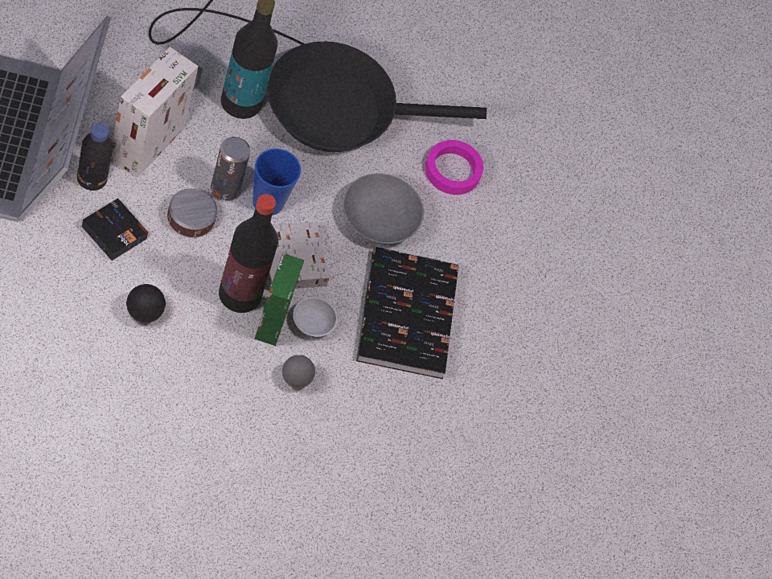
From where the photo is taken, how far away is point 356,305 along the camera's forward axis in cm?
409.8

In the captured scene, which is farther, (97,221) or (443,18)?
(443,18)

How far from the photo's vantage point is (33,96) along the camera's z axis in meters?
4.171

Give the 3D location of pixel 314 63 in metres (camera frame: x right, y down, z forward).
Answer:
(-0.132, -0.419, 4.335)

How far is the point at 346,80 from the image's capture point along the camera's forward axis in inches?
170.70

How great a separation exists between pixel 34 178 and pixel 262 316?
0.474 m

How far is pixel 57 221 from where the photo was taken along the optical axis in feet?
13.334

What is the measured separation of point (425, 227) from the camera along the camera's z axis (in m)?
4.209

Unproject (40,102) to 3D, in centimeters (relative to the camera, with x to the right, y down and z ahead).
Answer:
(-61.6, -33.4, 416.6)

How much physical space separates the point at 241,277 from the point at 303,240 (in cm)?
20.1

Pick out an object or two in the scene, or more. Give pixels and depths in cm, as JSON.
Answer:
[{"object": "bowl", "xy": [315, 317], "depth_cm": 406.5}]

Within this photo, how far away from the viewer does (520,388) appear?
407.8 centimetres

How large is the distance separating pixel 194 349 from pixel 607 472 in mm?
742

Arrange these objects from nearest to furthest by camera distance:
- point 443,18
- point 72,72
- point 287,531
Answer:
1. point 287,531
2. point 72,72
3. point 443,18

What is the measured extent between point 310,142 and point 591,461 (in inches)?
30.02

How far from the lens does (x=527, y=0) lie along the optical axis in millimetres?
4523

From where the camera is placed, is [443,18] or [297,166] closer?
[297,166]

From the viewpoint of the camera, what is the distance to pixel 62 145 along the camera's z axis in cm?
395.6
